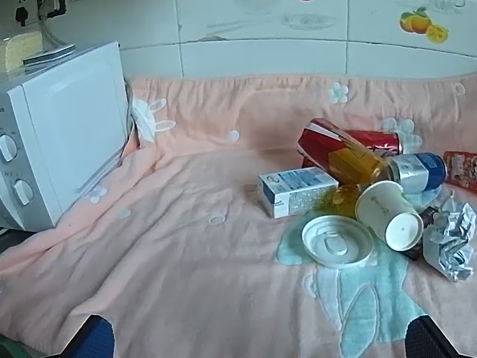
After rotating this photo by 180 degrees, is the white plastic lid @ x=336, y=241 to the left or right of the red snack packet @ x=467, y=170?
Right
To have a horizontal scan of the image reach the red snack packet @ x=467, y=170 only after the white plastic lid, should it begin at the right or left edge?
Left
